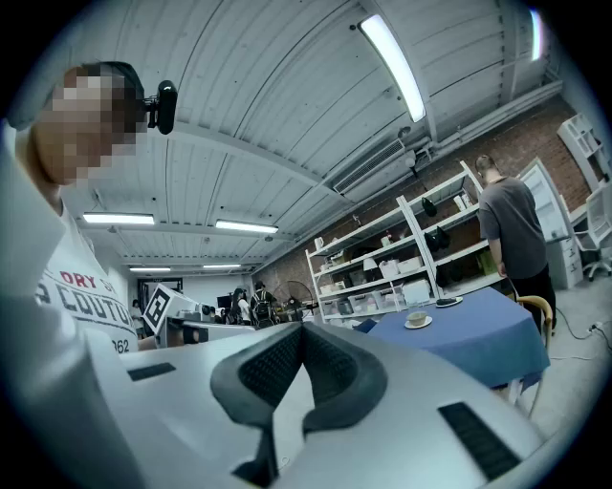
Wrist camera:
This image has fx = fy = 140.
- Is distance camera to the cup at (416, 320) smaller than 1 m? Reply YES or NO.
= YES
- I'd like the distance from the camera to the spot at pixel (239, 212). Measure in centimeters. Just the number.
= 256
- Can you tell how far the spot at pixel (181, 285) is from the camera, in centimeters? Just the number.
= 419
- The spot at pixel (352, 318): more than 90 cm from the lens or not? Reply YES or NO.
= YES
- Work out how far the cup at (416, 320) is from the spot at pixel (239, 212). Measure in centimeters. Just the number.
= 288
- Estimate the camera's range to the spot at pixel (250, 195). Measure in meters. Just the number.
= 2.23
